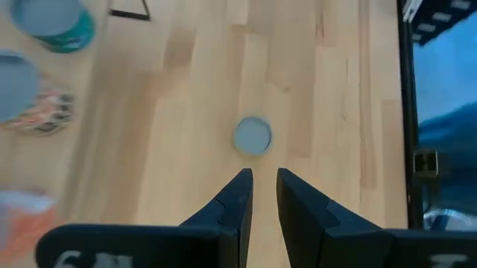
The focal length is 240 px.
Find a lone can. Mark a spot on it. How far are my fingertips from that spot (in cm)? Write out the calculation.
Where the fingertips would meet: pixel (263, 178), depth ≈ 11.0 cm
Lone can: pixel (253, 137), depth ≈ 40.0 cm
Ahead = object depth - fingertip depth = 40.0 - 11.0 = 29.0 cm
Right of the fingertips ≈ 1.2 cm
Down from the fingertips ≈ -1.8 cm
Total distance = sqrt(ahead^2 + right^2 + down^2) = sqrt(29.0^2 + 1.2^2 + (-1.8)^2) = 29.1 cm
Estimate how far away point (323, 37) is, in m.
0.49
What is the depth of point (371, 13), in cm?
51.8
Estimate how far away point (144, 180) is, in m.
0.39
